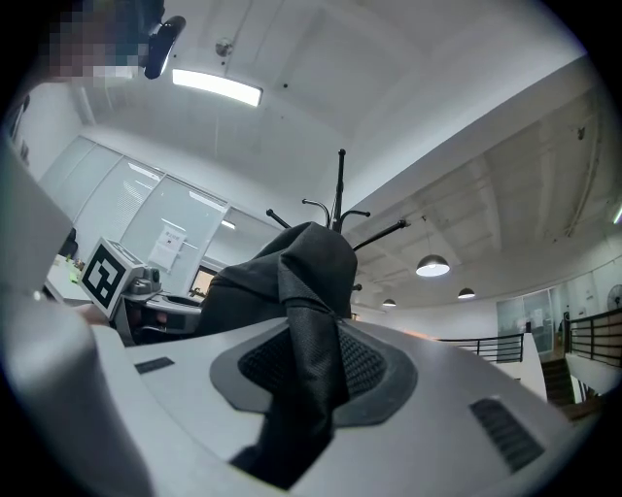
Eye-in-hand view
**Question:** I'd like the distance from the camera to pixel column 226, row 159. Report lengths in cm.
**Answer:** 194.2 cm

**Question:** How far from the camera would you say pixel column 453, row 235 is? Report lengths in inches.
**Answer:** 105.8 in

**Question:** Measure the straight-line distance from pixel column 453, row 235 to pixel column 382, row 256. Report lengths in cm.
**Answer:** 191.7 cm

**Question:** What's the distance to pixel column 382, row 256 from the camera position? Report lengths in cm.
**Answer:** 399.1 cm

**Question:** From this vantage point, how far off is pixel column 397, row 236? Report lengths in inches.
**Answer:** 124.7 in

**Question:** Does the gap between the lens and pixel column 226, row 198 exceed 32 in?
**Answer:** Yes

